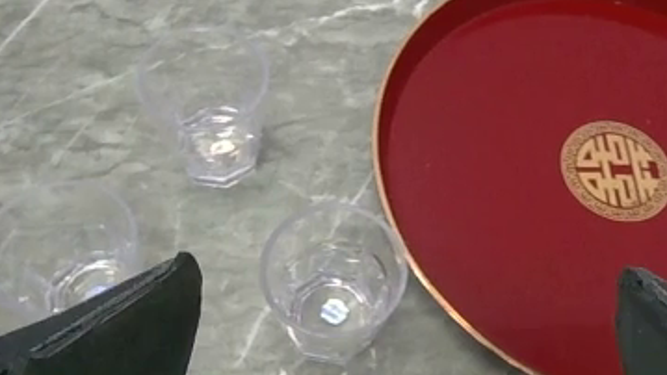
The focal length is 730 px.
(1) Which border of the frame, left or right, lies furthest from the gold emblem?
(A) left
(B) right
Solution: (A) left
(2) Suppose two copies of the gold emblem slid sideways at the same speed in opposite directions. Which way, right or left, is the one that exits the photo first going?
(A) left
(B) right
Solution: (B) right
